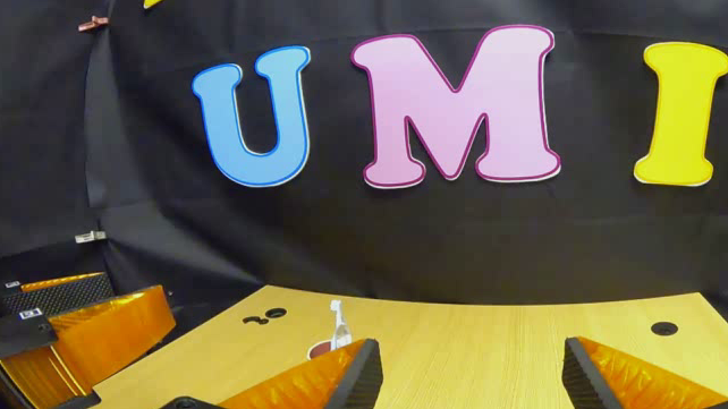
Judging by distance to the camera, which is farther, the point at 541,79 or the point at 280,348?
the point at 280,348

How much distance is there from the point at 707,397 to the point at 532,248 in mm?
625

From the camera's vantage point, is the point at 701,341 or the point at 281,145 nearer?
the point at 701,341

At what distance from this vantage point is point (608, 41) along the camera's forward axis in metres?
0.458

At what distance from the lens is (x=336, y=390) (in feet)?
0.365

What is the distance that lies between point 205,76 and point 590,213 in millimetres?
881

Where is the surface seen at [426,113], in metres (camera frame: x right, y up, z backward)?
(0.107, 0.182, -0.620)

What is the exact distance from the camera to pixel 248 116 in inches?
29.71

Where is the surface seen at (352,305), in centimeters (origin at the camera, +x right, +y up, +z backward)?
(-3.9, -27.7, -86.5)

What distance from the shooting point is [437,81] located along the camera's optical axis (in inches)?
23.38

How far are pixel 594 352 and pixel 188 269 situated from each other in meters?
1.074

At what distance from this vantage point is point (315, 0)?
63.0 centimetres

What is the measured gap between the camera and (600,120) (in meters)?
0.511

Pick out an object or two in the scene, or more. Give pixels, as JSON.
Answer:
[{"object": "cup", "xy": [320, 350]}]

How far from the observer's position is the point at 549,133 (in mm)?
554

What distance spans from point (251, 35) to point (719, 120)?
97.3 cm

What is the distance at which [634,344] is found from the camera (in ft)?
1.501

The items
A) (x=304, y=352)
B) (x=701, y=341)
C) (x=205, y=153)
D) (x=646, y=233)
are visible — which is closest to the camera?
(x=701, y=341)
